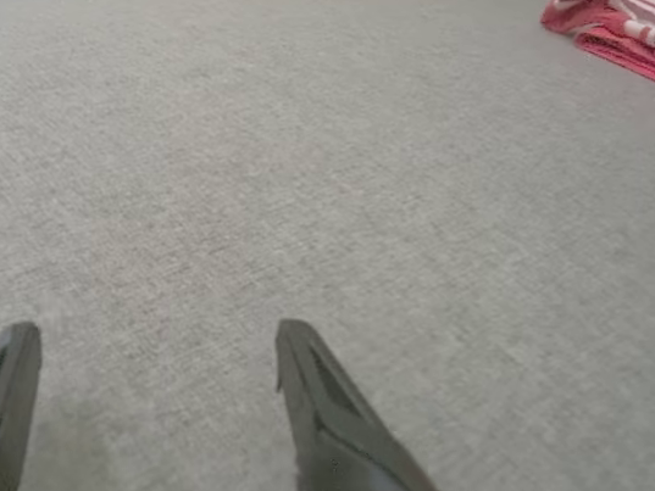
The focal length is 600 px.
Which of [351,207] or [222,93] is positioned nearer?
[351,207]

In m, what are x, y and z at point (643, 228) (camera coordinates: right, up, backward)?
(0.093, 0.004, -0.213)

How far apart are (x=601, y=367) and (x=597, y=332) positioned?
1.2cm

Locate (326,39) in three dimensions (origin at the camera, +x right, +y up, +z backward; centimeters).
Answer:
(-0.2, 9.2, -28.3)

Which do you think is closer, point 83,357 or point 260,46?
point 83,357

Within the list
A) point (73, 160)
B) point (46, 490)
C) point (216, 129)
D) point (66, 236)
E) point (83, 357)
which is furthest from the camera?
point (216, 129)

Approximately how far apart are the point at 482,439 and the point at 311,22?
0.762 feet

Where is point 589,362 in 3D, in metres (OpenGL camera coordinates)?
(0.058, -0.027, -0.155)

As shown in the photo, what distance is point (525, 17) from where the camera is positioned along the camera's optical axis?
434 millimetres

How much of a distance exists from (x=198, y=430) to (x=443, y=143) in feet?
0.481

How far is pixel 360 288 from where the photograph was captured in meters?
0.148

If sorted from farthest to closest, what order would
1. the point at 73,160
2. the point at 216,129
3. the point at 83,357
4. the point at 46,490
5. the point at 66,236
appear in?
the point at 216,129 → the point at 73,160 → the point at 66,236 → the point at 83,357 → the point at 46,490

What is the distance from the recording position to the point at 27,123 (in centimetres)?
16.8

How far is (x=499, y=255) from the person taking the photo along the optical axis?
17.7 cm

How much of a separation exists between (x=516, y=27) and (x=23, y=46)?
0.957 ft

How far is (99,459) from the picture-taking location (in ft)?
0.307

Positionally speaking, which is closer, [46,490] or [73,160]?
[46,490]

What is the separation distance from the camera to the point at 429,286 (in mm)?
157

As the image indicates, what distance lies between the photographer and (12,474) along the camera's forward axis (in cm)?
7.3

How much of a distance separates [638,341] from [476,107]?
0.385 ft

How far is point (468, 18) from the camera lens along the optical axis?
0.388m

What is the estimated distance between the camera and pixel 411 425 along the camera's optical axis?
12.3 cm

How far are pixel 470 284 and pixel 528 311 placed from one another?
15mm
